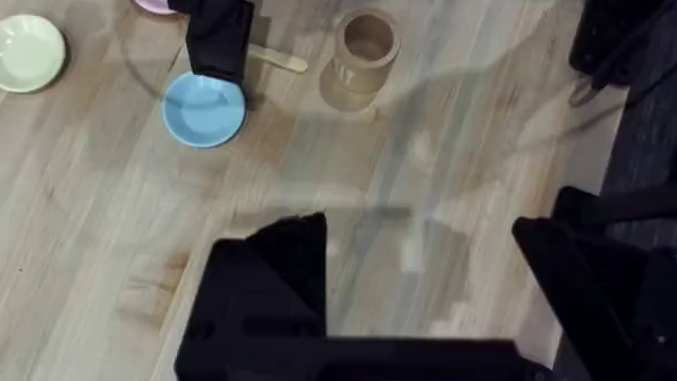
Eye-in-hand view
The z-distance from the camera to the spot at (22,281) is 0.373 meters.
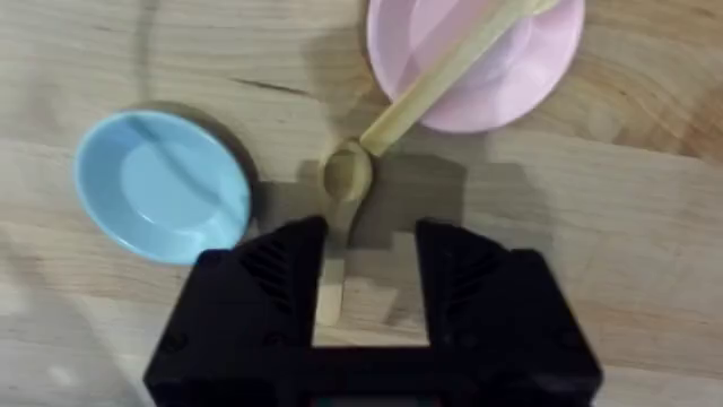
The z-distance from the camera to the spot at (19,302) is 0.237 meters.
